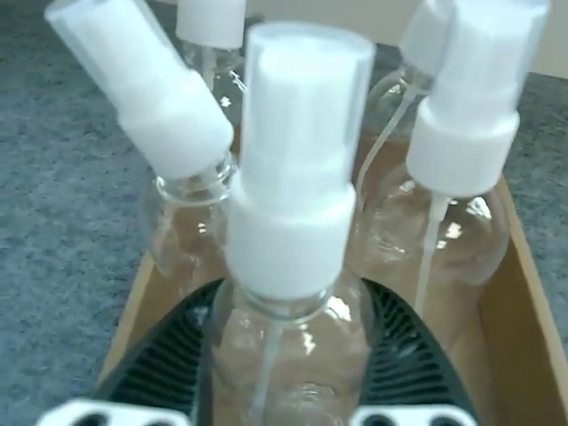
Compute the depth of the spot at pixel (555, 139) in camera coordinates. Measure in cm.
about 26.8cm
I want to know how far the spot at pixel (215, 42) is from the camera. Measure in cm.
about 14.1cm
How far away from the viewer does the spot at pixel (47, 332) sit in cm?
about 18.6cm
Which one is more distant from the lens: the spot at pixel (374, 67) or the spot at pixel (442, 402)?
the spot at pixel (374, 67)
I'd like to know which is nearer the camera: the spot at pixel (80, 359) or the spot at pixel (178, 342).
the spot at pixel (178, 342)
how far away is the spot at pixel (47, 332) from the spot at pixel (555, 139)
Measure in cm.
about 31.8cm
